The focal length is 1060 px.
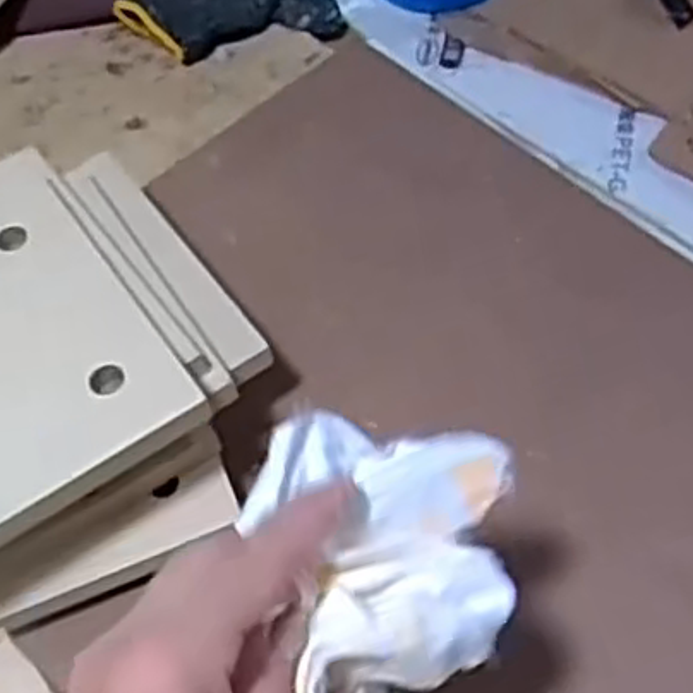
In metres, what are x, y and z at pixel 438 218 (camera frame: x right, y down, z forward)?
(0.051, -0.071, 0.596)

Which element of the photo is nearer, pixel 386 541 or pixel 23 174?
pixel 386 541

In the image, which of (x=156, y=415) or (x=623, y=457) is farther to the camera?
(x=623, y=457)

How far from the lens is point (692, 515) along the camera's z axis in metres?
0.490

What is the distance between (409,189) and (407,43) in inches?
6.57

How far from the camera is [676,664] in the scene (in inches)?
17.96

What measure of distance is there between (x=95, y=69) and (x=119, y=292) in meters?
0.309

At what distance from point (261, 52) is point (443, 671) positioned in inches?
20.03

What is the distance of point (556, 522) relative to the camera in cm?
49.4

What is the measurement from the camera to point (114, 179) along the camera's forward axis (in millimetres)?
573

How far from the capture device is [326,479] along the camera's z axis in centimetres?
32.5

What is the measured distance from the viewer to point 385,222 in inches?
23.75

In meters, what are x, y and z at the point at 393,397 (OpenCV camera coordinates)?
(0.024, 0.026, 0.541)

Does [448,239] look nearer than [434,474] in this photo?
No

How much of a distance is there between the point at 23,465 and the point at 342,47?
0.394 m

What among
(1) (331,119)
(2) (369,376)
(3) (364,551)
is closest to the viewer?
(3) (364,551)

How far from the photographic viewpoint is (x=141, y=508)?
49.3 cm

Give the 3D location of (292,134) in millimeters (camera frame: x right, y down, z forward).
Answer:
(-33, -128, 662)

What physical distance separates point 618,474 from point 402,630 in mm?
239

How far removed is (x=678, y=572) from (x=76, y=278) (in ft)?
0.995

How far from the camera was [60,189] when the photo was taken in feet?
1.707

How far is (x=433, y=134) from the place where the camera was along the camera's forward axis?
63.6cm

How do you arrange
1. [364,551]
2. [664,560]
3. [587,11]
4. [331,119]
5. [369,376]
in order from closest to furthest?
1. [364,551]
2. [664,560]
3. [369,376]
4. [331,119]
5. [587,11]
